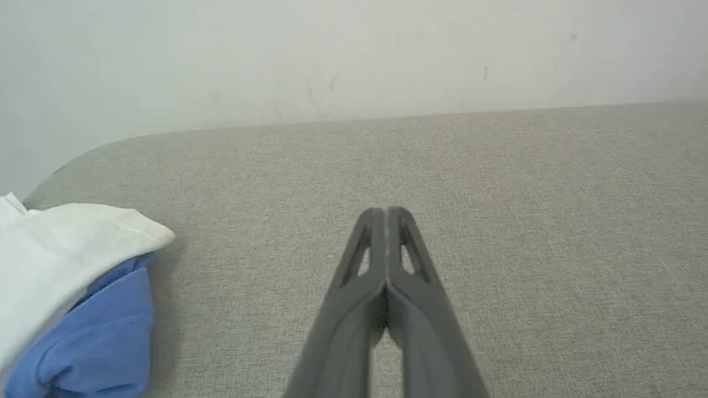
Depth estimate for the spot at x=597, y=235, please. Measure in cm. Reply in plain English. It's 28.9 cm away.
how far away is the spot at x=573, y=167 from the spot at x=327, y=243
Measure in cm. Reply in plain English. Around 22.5 cm.
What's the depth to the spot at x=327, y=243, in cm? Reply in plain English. It's 31.8 cm away.
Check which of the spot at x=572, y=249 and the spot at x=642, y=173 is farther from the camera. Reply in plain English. The farther one is the spot at x=642, y=173.
